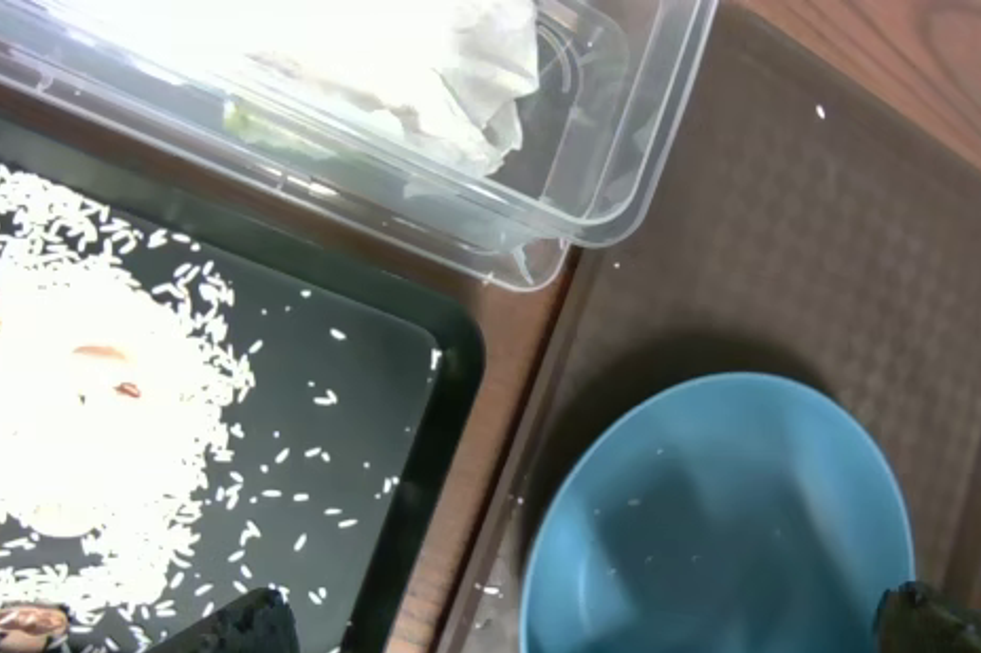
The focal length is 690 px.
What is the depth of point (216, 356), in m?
0.263
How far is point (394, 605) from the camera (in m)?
0.277
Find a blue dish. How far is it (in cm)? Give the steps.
Position in the image: (719, 552)
Endpoints: (528, 568), (911, 565)
Size in pixels = √((911 − 528)² + (568 − 565)²) = 383 px
True size ≈ 18.3 cm
Depth = focal length × true size / size in pixels = 690 × 18.3 / 383 = 33.0 cm
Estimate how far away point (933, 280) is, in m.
0.410
